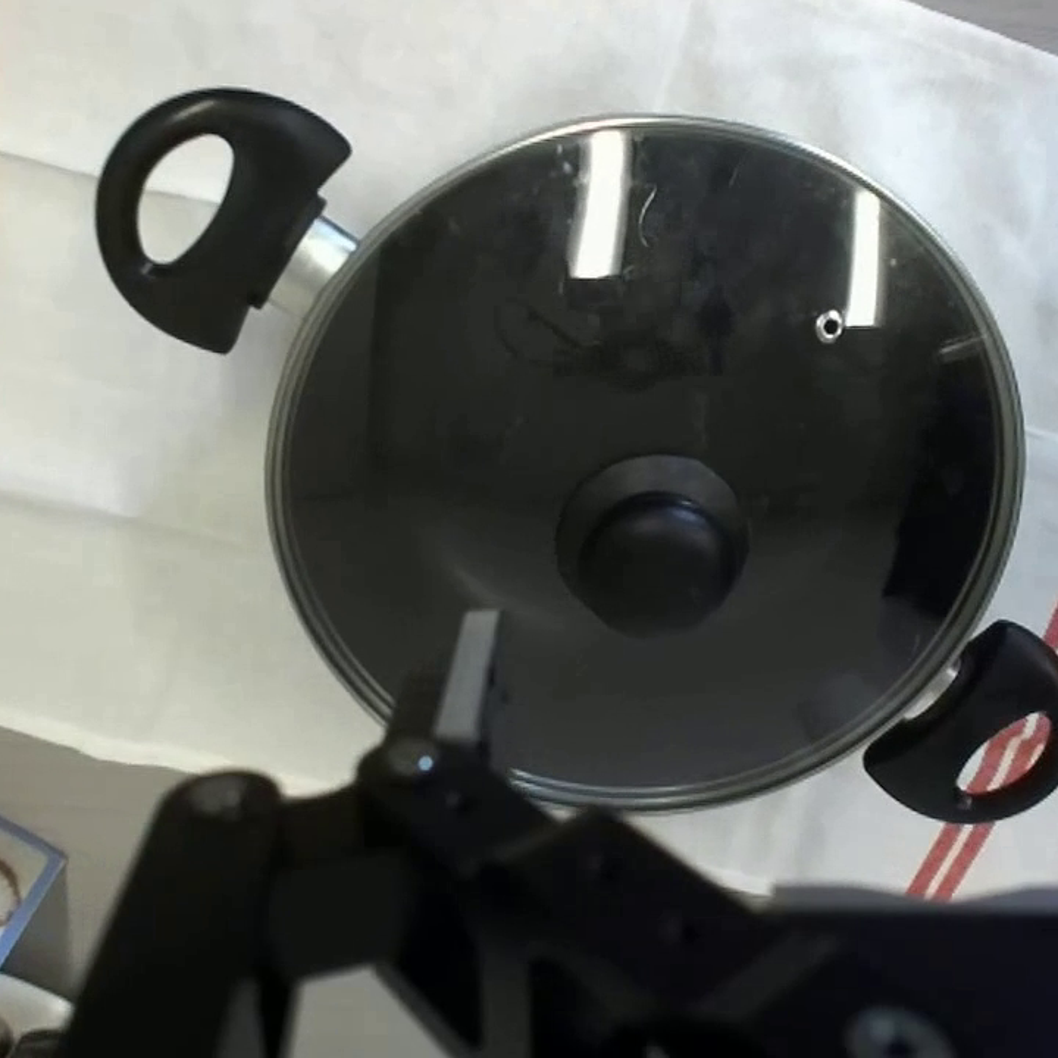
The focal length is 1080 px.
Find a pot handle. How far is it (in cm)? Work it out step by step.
Pixel: (982, 728)
Endpoints: (941, 694), (1048, 796)
Size in the image = √((1048 − 941)² + (796 − 694)²) = 148 px
Real size ≈ 5.7 cm
Depth = focal length × real size / size in the image = 1080 × 5.7 / 148 = 41.6 cm
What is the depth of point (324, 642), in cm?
38.4
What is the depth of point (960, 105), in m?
0.410
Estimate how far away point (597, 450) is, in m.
0.338
